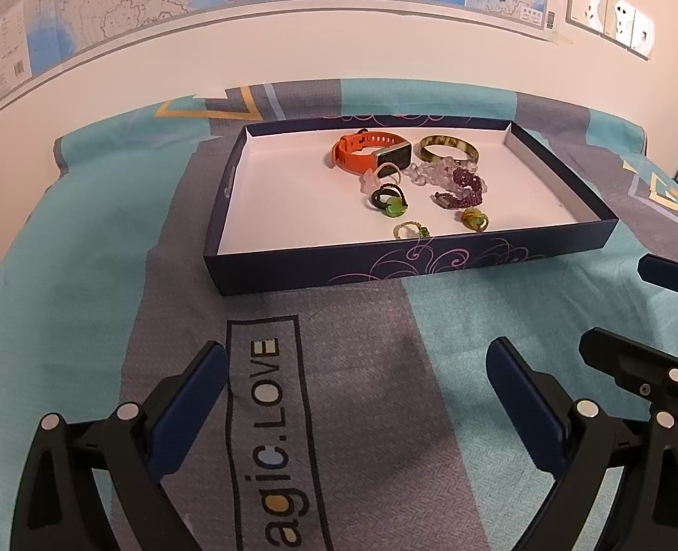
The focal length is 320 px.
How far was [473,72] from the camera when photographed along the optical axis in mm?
345

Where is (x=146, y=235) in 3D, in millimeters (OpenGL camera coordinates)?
(-152, 29, -221)

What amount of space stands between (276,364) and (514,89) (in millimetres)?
470

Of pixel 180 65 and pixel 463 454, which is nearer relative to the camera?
pixel 463 454

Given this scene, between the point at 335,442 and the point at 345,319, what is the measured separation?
0.219ft

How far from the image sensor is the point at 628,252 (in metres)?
0.198

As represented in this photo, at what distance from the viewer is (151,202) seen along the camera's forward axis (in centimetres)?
25.1

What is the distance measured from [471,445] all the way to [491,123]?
0.324 meters

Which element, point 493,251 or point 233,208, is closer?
point 493,251

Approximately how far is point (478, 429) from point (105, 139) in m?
0.502

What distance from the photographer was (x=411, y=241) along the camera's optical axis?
166 millimetres

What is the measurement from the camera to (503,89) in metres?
0.357

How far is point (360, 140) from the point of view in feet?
0.958

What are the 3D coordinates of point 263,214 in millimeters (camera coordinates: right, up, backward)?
(-56, 44, -230)

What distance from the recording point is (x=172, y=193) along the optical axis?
257 millimetres

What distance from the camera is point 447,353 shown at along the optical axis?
0.156m

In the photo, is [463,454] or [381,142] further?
[381,142]

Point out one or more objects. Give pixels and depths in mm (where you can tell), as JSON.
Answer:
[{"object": "shallow dark-blue box", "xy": [406, 265], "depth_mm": 181}, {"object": "mottled bangle", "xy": [448, 149]}, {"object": "purple bead bracelet", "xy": [463, 188]}, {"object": "orange watch", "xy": [353, 157], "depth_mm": 253}]
